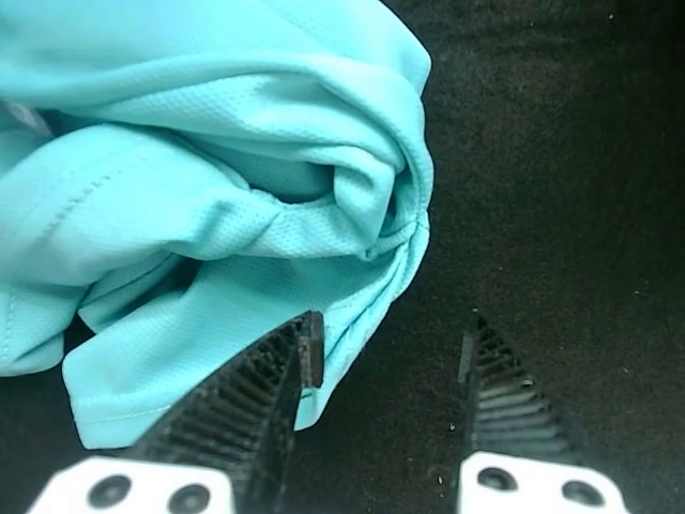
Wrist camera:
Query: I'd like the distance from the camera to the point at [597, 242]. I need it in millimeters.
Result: 163mm
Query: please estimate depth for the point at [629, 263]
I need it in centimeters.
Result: 16.3cm
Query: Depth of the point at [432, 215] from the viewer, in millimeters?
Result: 163mm
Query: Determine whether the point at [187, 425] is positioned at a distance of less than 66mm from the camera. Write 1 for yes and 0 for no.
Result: 0
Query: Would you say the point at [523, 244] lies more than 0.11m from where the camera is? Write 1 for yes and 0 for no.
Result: 1
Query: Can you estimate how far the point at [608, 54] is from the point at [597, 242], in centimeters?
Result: 6.3cm
